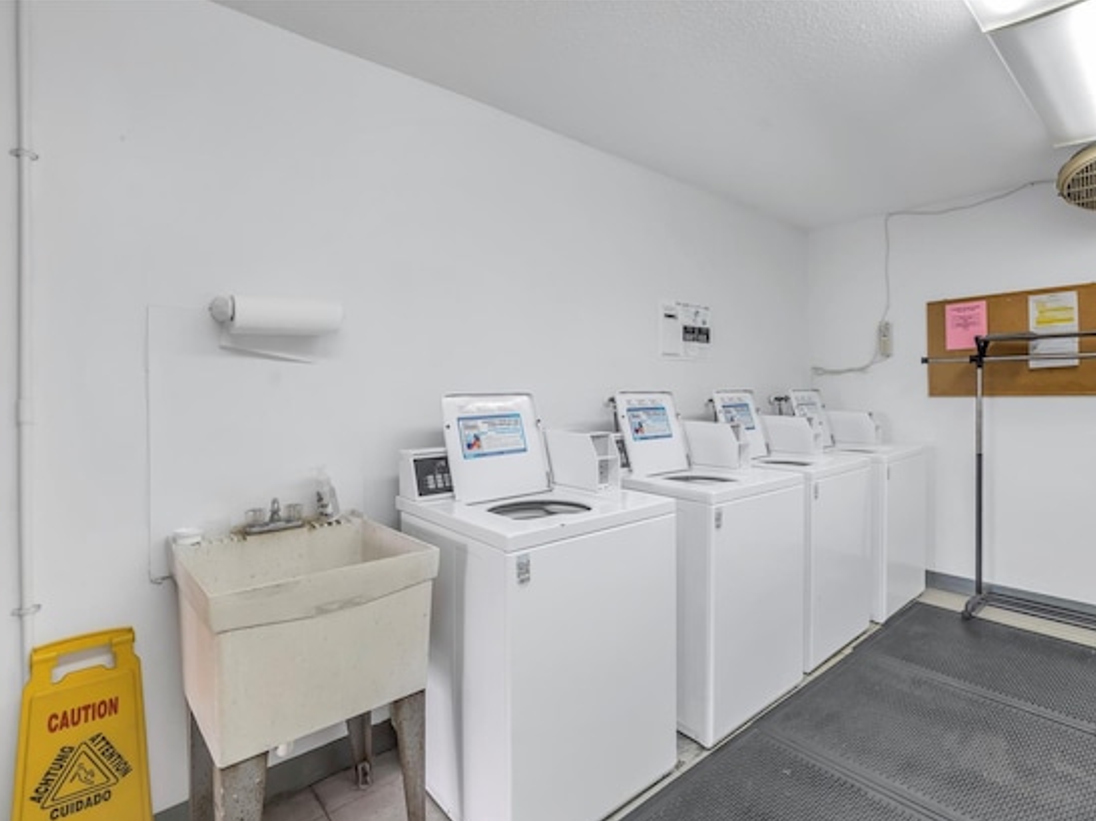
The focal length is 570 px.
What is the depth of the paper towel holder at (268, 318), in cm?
168.1
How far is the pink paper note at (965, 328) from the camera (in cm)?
345.7
